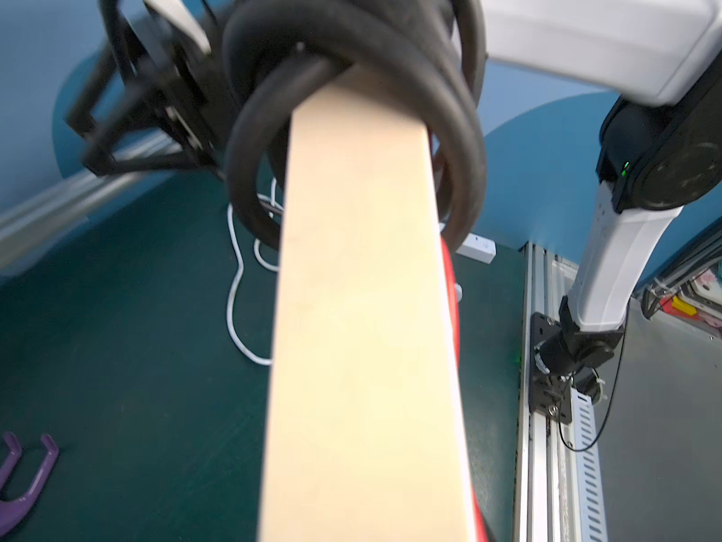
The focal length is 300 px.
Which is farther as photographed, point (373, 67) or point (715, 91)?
point (715, 91)

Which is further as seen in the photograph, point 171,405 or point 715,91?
point 171,405

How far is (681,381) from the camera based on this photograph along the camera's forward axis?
551 mm

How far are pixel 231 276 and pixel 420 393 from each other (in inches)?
18.91

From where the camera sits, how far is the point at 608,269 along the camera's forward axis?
310 millimetres

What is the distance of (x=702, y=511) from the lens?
407 mm

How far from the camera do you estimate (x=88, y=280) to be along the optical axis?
16.93 inches

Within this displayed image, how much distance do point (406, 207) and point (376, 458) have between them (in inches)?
1.61

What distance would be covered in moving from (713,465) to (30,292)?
105.5 cm

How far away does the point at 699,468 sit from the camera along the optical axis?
44.7cm

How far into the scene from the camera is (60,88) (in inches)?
16.20

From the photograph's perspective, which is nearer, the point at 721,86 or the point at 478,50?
the point at 478,50

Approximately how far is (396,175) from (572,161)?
2.247 ft

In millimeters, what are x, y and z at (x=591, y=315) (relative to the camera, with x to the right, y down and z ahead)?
(292, 53, 359)

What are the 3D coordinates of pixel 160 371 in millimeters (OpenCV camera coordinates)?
(-242, 116, 380)

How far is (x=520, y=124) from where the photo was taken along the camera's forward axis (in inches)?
22.70

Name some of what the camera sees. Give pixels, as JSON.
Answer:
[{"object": "cord coils", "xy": [423, 95]}]

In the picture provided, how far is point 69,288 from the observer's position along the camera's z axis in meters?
0.419
